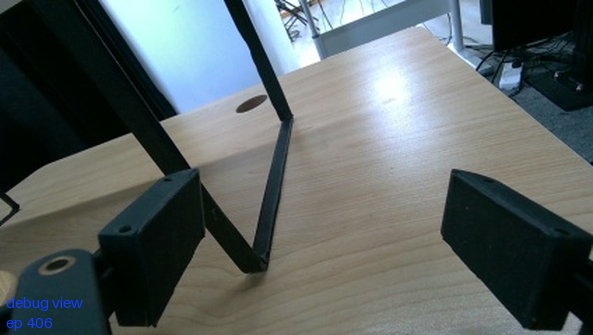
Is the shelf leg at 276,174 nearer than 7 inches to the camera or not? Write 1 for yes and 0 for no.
0
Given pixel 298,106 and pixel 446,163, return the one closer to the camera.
Pixel 446,163
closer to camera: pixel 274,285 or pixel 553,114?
Pixel 274,285
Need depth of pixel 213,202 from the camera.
5.7 inches
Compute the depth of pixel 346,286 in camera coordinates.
5.8 inches
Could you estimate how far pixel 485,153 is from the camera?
7.1 inches
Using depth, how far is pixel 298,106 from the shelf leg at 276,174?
5.2 inches
